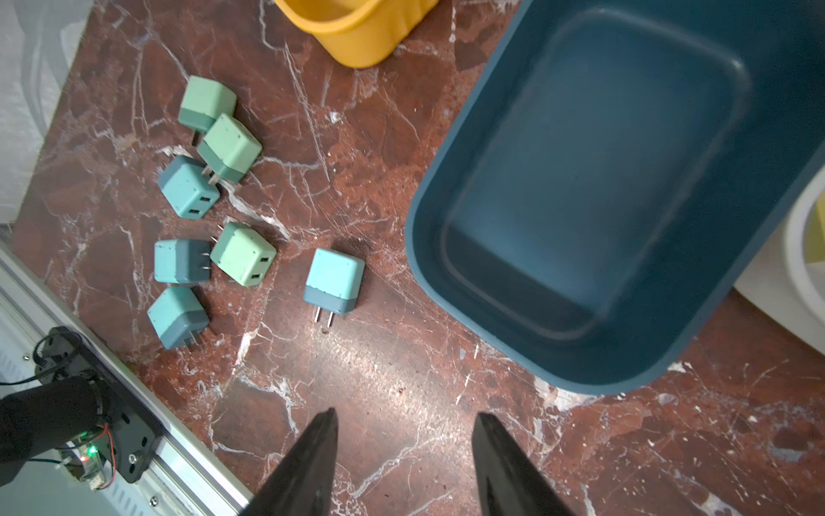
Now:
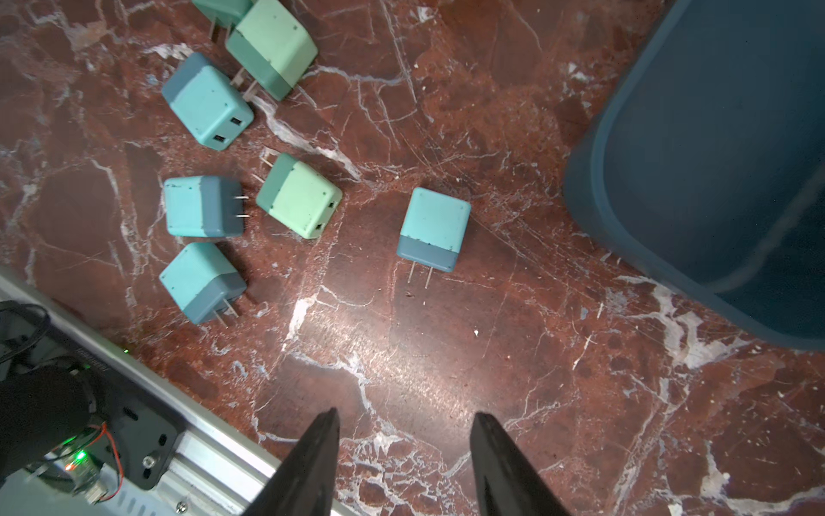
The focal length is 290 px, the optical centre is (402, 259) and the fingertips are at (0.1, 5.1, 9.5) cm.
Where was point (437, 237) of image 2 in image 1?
[331, 287]
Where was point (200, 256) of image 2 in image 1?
[174, 298]
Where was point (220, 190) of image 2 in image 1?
[188, 249]
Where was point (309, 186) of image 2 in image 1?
[244, 247]
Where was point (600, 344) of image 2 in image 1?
[478, 382]
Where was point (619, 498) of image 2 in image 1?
out of view
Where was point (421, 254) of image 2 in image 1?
[320, 300]
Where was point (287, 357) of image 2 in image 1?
[235, 380]
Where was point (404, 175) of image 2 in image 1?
[321, 236]
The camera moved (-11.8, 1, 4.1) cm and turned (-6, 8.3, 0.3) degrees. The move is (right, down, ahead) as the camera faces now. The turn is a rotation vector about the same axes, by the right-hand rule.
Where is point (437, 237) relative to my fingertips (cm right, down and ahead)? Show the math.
Match in image 1: (331, 287)
Lens distortion: small
Corrected for the turn = (331, 287) rotated by (6, -8.3, -0.3) degrees = (285, 258)
Shift in x = 285 - 437 = -152 px
Pixels from centre = 285 - 402 = -117 px
Depth = (focal length * move right - pixels from centre * move ahead) / shift = (290 * (-11.8) - (-117) * 4.1) / (-152) = (-3422 - (-479.7)) / (-152) = -2942.3 / (-152) = 19.4 cm
Right of the camera = (x - centre x) * depth / focal length = (437 - 402) * 19.4 / 290 = 2.3 cm
Down from the camera = (y - centre y) * depth / focal length = (237 - 259) * 19.4 / 290 = -1.5 cm
Offset = (right, down, depth) - fingertips = (2.3, -1.5, 19.4) - (0.1, 5.1, 9.5) = (2.2, -6.6, 9.9) cm
Between the fingers? no
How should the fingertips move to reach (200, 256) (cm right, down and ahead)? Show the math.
Match in image 1: (174, 298)
Lens distortion: small
Corrected for the turn = (174, 298) rotated by (6, -8.3, -0.3) degrees = (100, 272)
Shift in x = 100 - 200 = -100 px
Pixels from centre = 100 - 402 = -302 px
Depth = (focal length * move right - pixels from centre * move ahead) / shift = (290 * (-11.8) - (-302) * 4.1) / (-100) = (-3422 - (-1238.2)) / (-100) = -2183.8 / (-100) = 21.8 cm
Right of the camera = (x - centre x) * depth / focal length = (200 - 402) * 21.8 / 290 = -15.2 cm
Down from the camera = (y - centre y) * depth / focal length = (256 - 259) * 21.8 / 290 = -0.2 cm
Offset = (right, down, depth) - fingertips = (-15.2, -0.2, 21.8) - (0.1, 5.1, 9.5) = (-15.3, -5.3, 12.3) cm
Between the fingers? no
